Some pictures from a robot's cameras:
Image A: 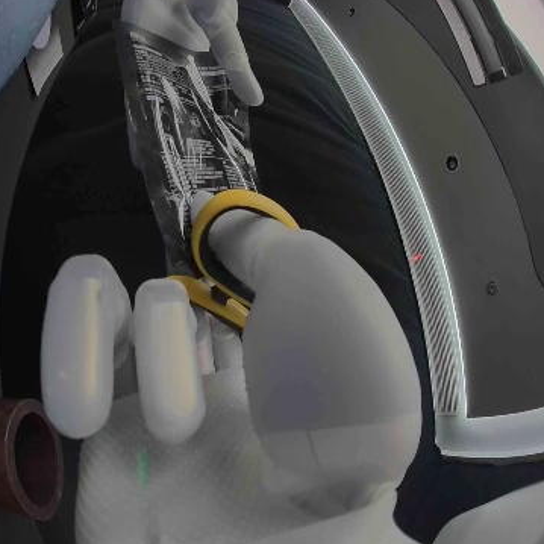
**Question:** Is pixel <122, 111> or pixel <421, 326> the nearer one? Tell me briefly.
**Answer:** Should be pixel <122, 111>.

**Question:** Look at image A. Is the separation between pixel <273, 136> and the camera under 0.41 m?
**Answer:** No

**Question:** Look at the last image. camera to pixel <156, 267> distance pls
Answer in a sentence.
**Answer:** It's 0.507 m away.

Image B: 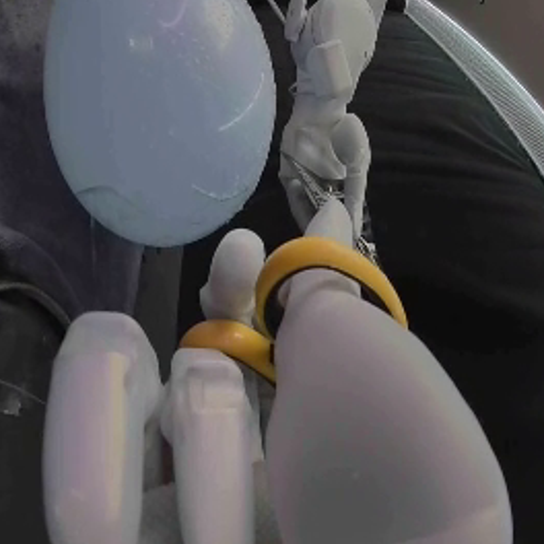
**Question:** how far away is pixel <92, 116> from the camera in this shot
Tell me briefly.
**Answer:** Around 0.134 m.

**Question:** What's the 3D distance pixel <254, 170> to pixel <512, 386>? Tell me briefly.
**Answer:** 0.932 m or so.

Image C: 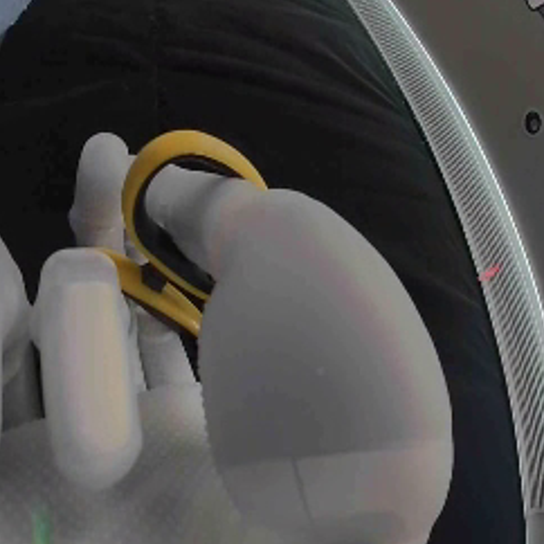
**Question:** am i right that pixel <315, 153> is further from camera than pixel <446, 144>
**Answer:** No

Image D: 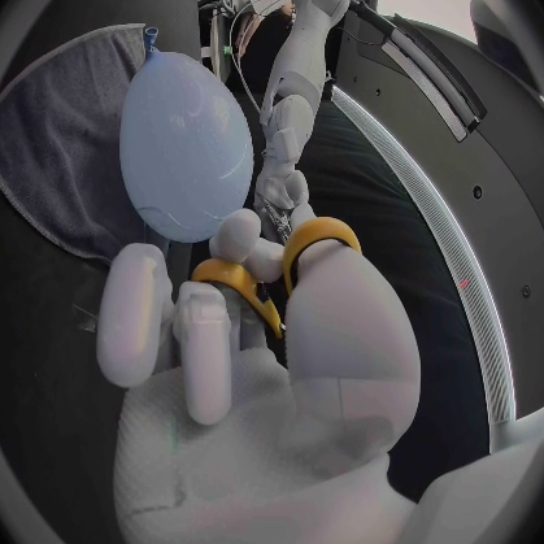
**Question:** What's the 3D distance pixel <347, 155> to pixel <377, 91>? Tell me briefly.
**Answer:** About 0.921 m, straight-line.

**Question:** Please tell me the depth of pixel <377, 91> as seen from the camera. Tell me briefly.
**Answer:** Depth: 1.395 m.

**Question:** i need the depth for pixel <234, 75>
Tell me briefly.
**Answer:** Approximately 1.964 m.

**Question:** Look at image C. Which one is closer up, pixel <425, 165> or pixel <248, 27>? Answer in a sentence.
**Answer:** Pixel <248, 27> is closer to the camera.

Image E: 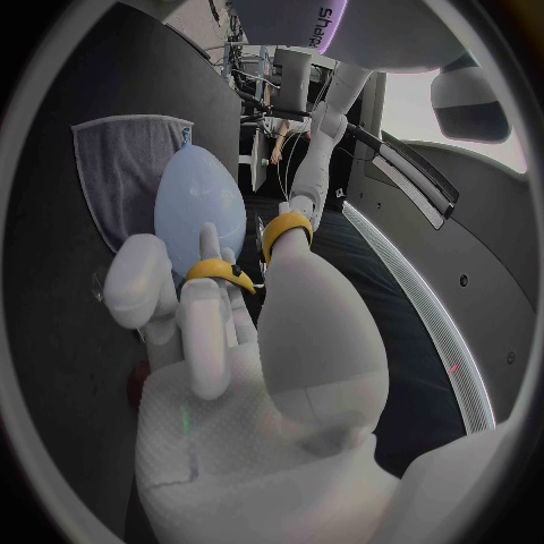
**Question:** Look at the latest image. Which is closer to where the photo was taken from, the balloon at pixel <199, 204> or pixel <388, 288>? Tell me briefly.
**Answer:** Looks like the balloon at pixel <199, 204>.

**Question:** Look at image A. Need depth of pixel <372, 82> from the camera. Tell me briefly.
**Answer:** About 1.267 m.

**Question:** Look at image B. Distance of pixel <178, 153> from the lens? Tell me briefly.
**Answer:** Close to 0.158 m.

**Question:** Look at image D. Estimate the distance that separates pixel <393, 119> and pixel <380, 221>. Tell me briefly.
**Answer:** Around 1.101 m, point to point.

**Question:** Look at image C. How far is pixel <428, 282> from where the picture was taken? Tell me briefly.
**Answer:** About 1.115 m from the camera.

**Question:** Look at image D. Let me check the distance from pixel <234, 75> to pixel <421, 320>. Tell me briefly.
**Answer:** About 3.193 m, straight-line.

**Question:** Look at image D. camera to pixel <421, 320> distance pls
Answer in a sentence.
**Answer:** The depth is 0.816 m.

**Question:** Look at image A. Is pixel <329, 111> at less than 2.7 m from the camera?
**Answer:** Yes

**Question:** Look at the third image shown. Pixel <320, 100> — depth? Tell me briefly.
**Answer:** 1.150 m from the camera.

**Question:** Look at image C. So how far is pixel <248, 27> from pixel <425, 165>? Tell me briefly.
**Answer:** Estimated: 0.989 m.

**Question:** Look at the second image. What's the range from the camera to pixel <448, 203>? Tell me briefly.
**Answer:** Around 0.969 m.

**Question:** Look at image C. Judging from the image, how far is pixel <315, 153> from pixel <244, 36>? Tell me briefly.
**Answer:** Estimated: 0.503 m.

